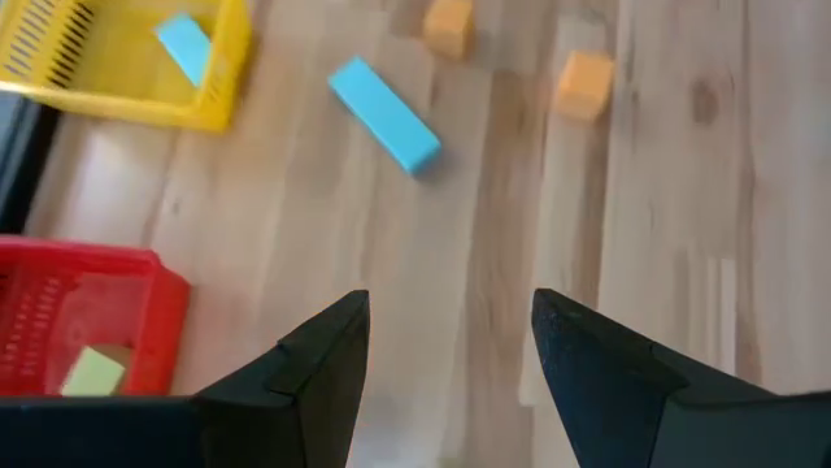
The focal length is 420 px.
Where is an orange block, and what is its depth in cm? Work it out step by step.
Position in the image: (584, 89)
Endpoints: (577, 118), (593, 53)
Span in the image = √((593 - 577)² + (118 - 53)²) = 67 px
Actual span ≈ 4.3 cm
Depth = focal length × actual span / span in the image = 420 × 4.3 / 67 = 27.0 cm
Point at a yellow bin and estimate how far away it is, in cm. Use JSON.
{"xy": [87, 63], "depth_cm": 32.0}
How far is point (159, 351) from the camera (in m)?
0.25
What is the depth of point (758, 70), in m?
0.30
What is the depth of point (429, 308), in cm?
28.0
